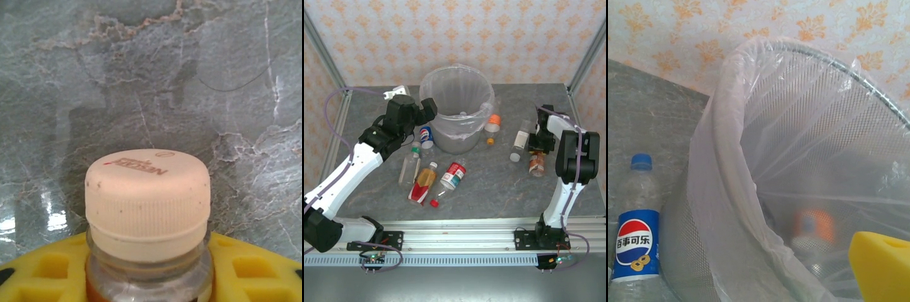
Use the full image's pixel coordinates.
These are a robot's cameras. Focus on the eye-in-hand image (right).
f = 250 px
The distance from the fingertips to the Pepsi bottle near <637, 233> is 9.4 inches.
